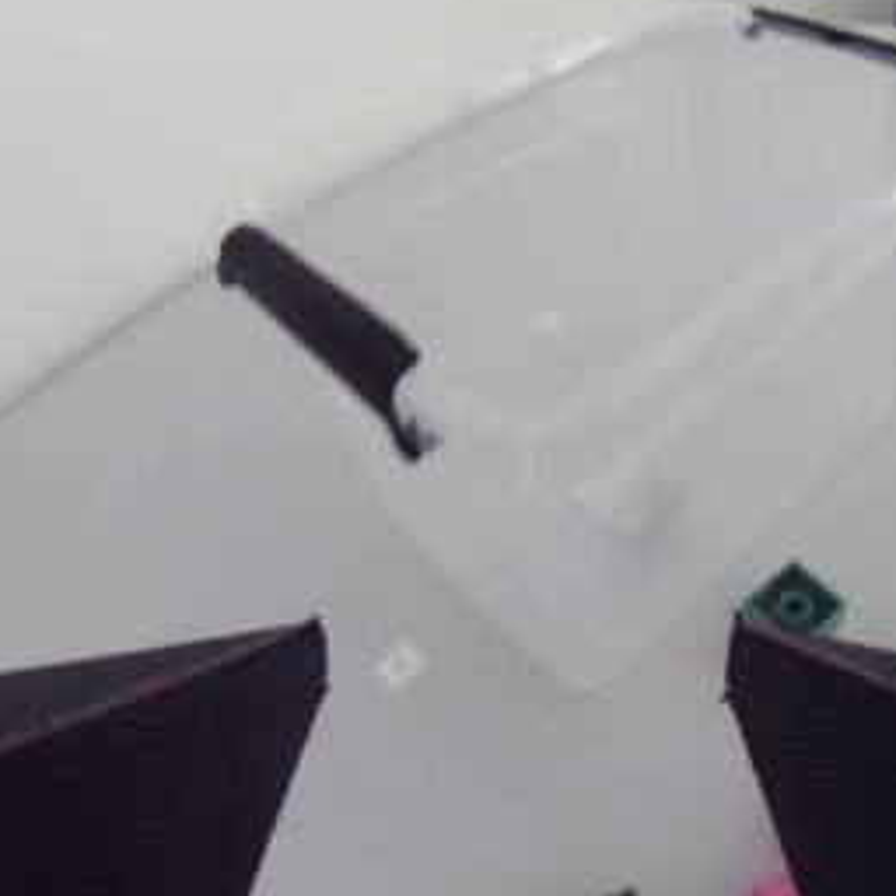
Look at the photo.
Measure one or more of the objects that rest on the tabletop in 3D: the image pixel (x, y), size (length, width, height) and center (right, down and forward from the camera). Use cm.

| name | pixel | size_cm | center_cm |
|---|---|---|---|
| teal toy brick | [796, 600] | [3.8, 2.4, 2.1] | [14.1, 6.6, 29.7] |

